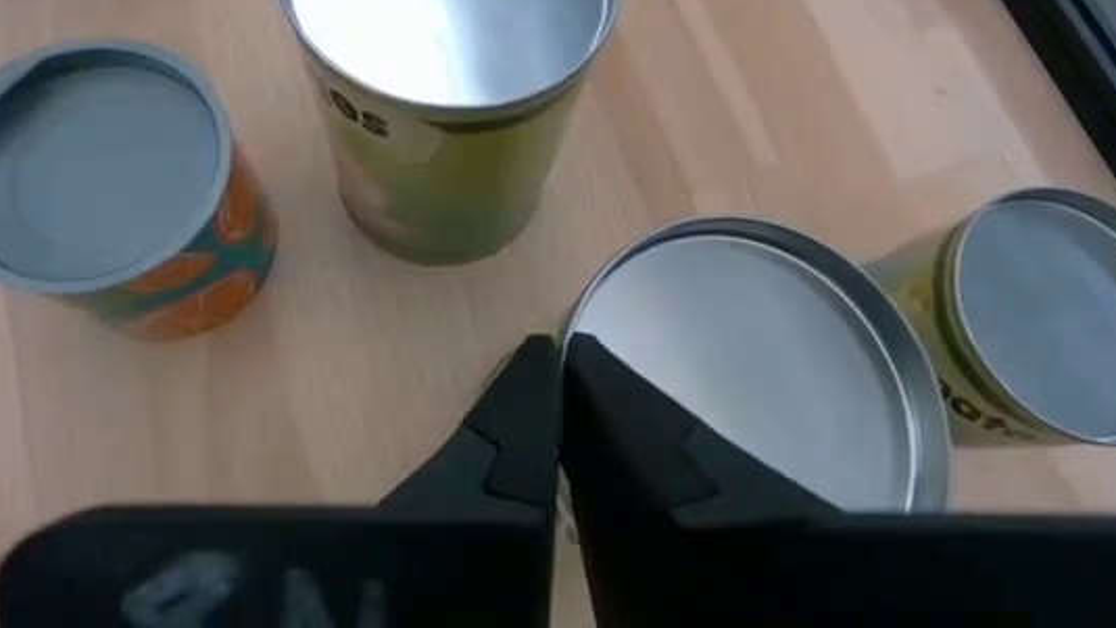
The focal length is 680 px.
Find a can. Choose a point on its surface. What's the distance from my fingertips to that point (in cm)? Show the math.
Where the fingertips would meet: pixel (559, 367), depth ≈ 10.9 cm
Can: pixel (101, 203), depth ≈ 15.8 cm
Forward = object depth - fingertip depth = 15.8 - 10.9 = 4.9 cm
Right of the fingertips ≈ -10.3 cm
Down from the fingertips ≈ -3.0 cm
Distance = √(forward² + right² + down²) = √(4.9² + (-10.3)² + (-3.0)²) = 11.8 cm
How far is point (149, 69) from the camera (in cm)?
16.9
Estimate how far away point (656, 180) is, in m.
0.280
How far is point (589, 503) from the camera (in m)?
0.083
